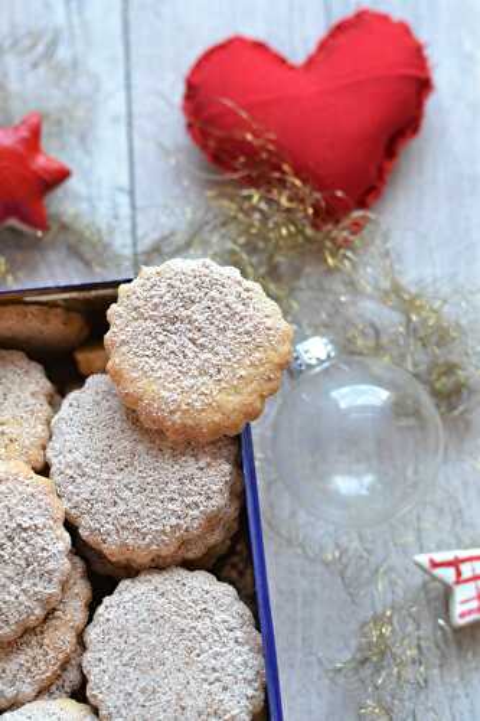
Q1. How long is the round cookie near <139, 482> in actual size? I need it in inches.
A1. My estimate is 2.5 in.

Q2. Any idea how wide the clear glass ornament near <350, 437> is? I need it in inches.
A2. Around 2.3 in across.

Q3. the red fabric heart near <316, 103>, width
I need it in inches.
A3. Something like 3.4 in.

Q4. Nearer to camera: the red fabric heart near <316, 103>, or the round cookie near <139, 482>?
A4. The round cookie is closer to the camera.

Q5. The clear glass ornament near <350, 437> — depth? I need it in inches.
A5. 19.9 in.

